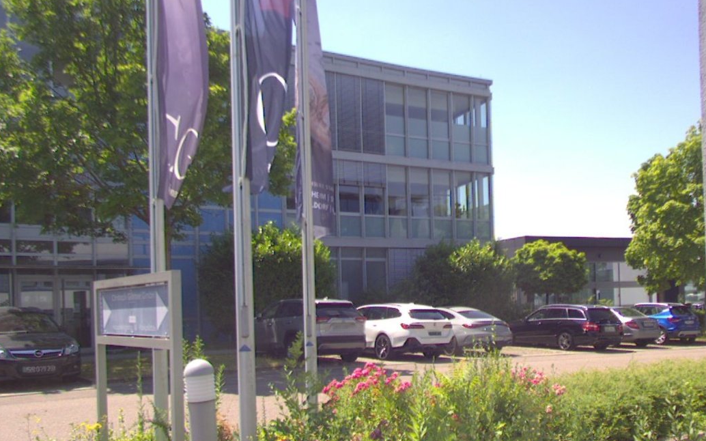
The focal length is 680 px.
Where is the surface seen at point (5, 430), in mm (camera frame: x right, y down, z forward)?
(-4440, 2639, 8936)

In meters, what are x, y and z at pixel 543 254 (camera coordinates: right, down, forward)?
(9.77, 1.69, 34.16)

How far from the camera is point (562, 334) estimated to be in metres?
21.9

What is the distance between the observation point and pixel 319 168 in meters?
7.08

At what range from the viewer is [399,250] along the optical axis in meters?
30.2

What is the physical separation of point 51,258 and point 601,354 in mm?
17983

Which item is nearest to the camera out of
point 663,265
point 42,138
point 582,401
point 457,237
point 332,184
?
point 332,184

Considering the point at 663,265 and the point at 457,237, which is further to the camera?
the point at 457,237

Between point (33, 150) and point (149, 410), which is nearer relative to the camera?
point (149, 410)

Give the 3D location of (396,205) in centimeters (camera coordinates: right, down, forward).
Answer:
(235, -76, 3620)

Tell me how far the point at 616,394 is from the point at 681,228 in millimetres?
20645

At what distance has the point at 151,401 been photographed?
1142 cm

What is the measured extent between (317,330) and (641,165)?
2939 cm

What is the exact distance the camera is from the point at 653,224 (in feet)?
90.7

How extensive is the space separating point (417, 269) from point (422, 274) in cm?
27

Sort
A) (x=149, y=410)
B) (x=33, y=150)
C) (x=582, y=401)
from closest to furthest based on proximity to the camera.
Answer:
(x=582, y=401), (x=149, y=410), (x=33, y=150)

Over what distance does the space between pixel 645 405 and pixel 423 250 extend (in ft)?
73.1

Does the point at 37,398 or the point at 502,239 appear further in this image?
the point at 502,239

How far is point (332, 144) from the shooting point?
7222 mm

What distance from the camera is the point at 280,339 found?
1740cm

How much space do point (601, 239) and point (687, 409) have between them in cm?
4082

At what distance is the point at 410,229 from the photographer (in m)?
30.7

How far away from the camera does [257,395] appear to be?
12.2m
